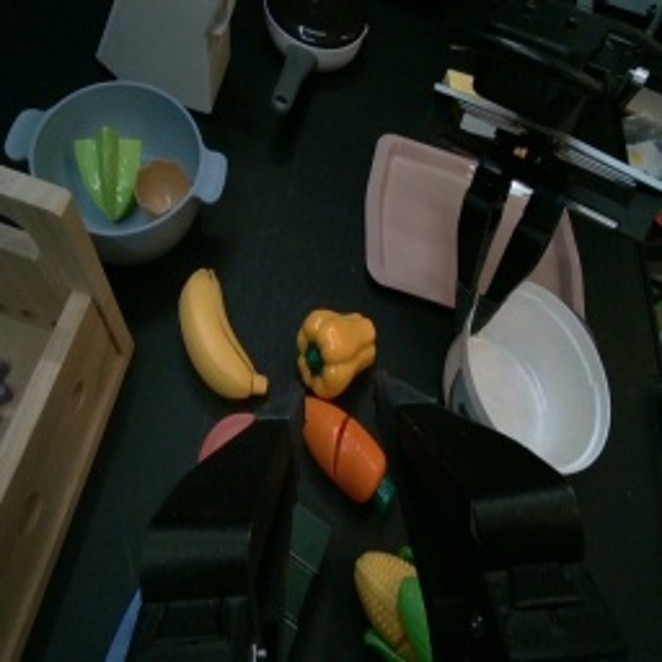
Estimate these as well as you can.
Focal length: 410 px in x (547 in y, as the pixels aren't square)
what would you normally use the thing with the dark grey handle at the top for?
frying or cooking food
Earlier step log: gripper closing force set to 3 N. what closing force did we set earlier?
The gripper closing force was set to 3 N.
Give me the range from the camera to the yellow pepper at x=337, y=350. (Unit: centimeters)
Approx. 30.7 cm.
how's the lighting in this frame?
It's dim, with the dark surface and the gripper close to black.
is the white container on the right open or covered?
open, no lid
